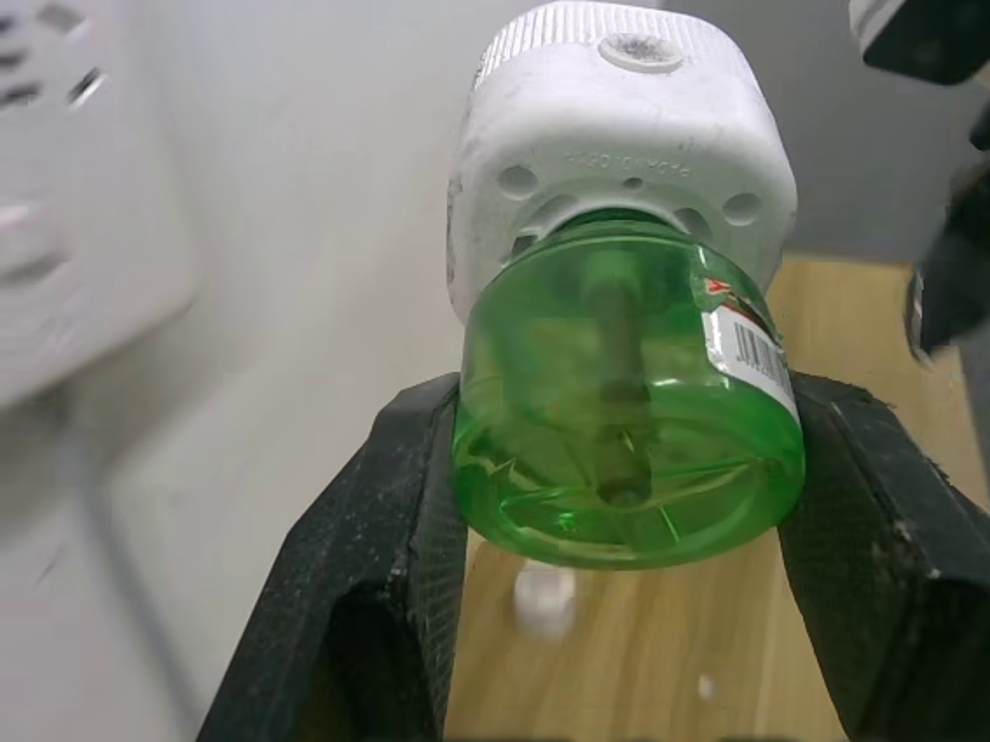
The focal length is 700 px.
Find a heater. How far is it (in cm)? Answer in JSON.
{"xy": [618, 112], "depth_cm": 8.9}
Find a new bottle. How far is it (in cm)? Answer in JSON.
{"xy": [625, 418], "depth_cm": 7.2}
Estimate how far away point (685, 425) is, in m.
0.073
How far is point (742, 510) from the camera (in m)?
0.083
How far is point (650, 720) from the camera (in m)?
0.271
